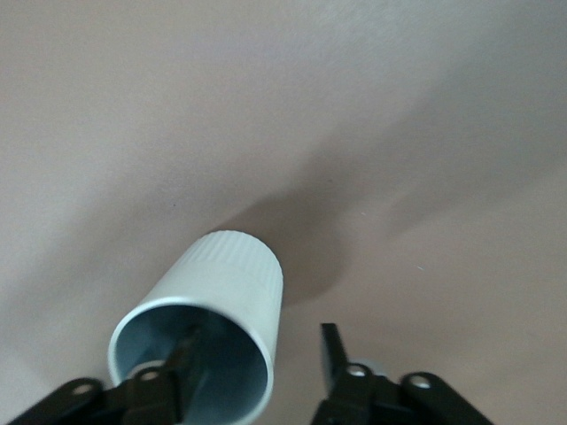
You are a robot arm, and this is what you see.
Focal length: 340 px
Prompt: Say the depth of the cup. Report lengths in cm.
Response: 14.5

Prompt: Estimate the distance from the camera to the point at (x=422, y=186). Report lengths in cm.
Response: 22.2

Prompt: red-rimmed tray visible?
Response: No.

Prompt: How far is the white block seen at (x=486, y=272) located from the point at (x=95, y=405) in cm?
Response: No white block in view.

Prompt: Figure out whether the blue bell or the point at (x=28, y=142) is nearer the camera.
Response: Not in the image.

